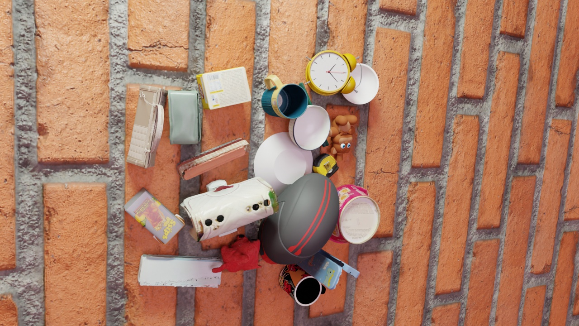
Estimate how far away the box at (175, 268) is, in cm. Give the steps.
Opposite edges: (138, 270), (221, 272)
Real span ≈ 20.2 cm
Span in the image = √((221 − 138)² + (272 − 270)²) = 83 px
Focal length ≈ 420 px
Depth = focal length × real span / span in the image = 420 × 20.2 / 83 = 102.2 cm
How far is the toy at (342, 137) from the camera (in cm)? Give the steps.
Opposite edges: (347, 114), (337, 160)
Real span ≈ 12.8 cm
Span in the image = √((347 − 337)² + (160 − 114)²) = 47 px
Depth = focal length × real span / span in the image = 420 × 12.8 / 47 = 114.4 cm
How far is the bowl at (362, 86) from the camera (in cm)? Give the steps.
Opposite edges: (369, 66), (355, 104)
Real span ≈ 11.2 cm
Span in the image = √((369 − 355)² + (104 − 66)²) = 40 px
Depth = focal length × real span / span in the image = 420 × 11.2 / 40 = 117.6 cm
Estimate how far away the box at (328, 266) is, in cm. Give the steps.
Opposite edges: (297, 263), (359, 273)
Real span ≈ 16.5 cm
Span in the image = √((359 − 297)² + (273 − 263)²) = 63 px
Depth = focal length × real span / span in the image = 420 × 16.5 / 63 = 110.0 cm
